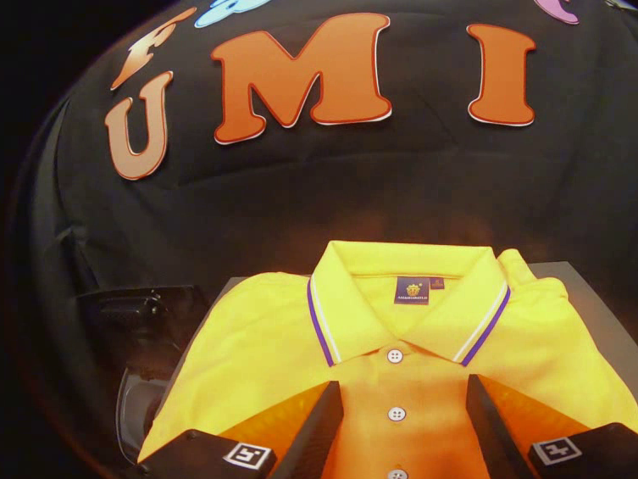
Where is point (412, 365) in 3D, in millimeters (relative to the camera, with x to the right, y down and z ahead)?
(53, 88, 146)

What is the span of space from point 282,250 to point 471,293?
55.7cm

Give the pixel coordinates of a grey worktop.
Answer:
(622,341)

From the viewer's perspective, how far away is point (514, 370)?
0.384 feet

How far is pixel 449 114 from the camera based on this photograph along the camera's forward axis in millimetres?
486

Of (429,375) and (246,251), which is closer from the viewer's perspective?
(429,375)

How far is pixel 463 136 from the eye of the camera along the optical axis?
50.3 centimetres

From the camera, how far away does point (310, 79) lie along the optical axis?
19.49 inches

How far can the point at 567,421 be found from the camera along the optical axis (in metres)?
0.050

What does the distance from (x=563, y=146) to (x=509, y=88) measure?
0.216m

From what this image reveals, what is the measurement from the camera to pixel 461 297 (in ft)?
0.586

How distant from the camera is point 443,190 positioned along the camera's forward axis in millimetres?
566

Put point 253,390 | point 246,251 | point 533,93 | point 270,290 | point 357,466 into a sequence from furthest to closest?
1. point 246,251
2. point 533,93
3. point 270,290
4. point 253,390
5. point 357,466

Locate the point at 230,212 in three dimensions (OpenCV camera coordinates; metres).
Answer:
(-0.223, -0.081, 0.670)

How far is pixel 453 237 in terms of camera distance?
61.2cm

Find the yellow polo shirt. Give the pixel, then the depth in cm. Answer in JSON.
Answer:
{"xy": [397, 359], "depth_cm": 15.3}

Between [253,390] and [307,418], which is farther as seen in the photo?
[253,390]

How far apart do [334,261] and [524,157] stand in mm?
558

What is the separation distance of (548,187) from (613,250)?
0.393 meters
